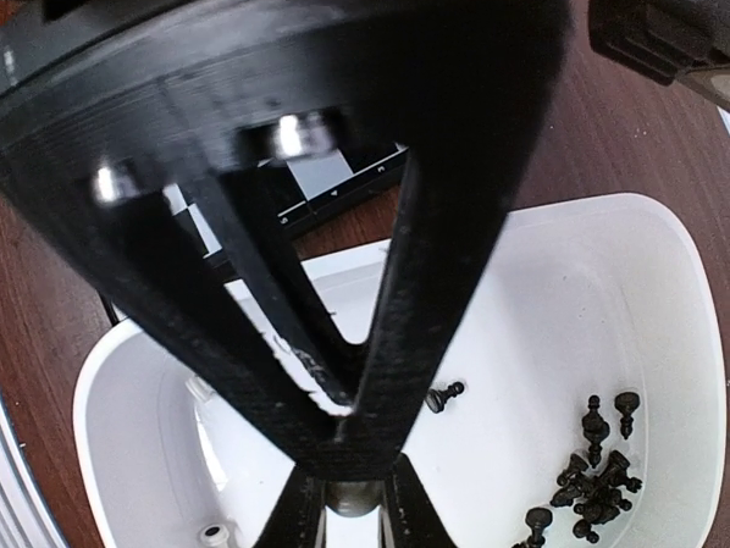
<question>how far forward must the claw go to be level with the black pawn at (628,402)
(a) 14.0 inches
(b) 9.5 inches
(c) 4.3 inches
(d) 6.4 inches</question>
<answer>(c) 4.3 inches</answer>
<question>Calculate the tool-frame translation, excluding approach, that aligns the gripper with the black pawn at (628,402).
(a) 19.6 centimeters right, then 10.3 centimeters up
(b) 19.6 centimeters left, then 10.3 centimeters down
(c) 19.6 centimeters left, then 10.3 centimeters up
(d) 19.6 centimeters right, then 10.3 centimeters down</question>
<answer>(d) 19.6 centimeters right, then 10.3 centimeters down</answer>
